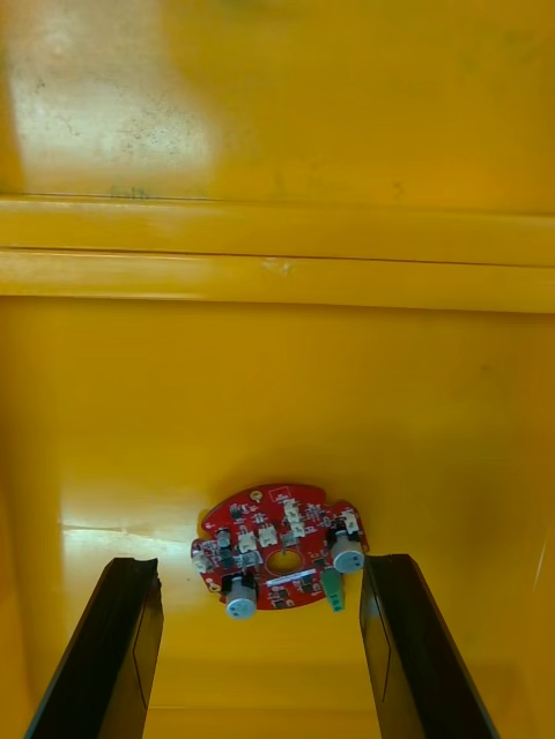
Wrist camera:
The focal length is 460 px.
[request] Please determine how far apart the surface at (199,125) and the round red circuit board located at (280,546) are. A rough figure will do.
[reply] approx. 207 millimetres
[request] distance camera the surface at (268,21)
A rough figure will do.
[reply] approx. 182 millimetres
[request] How far back from the lens is the surface at (221,172)? A rough figure will do.
[reply] approx. 198 millimetres
